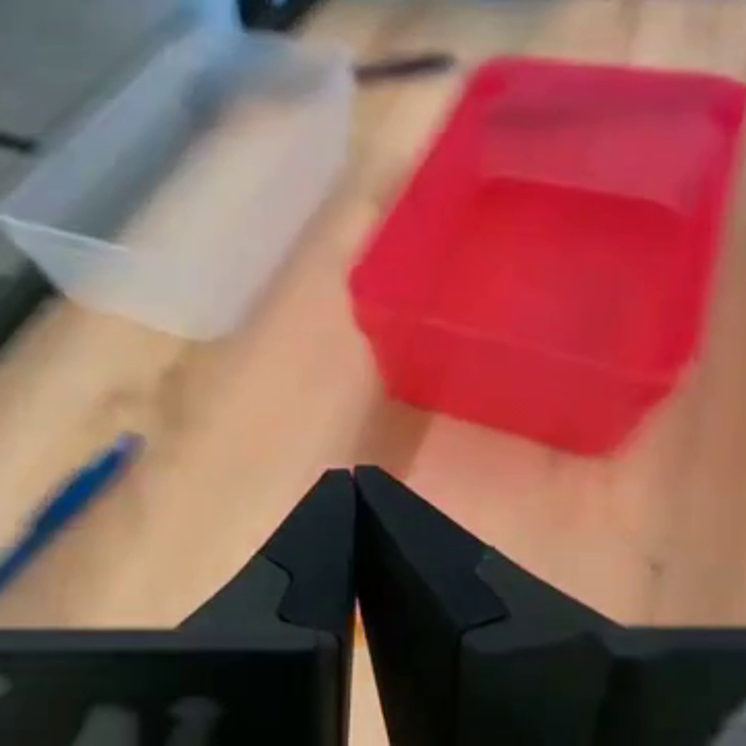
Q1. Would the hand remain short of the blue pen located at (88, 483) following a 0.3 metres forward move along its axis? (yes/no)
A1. No

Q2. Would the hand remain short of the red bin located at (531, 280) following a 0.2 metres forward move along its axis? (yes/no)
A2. Yes

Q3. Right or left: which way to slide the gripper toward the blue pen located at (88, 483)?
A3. Left

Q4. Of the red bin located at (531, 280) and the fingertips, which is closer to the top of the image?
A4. The red bin located at (531, 280)

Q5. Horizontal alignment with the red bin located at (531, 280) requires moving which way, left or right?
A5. Right

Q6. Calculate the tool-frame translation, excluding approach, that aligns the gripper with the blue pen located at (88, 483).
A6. Left by 0.099 metres, down by 0.090 metres

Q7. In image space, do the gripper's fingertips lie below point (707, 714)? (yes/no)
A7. No

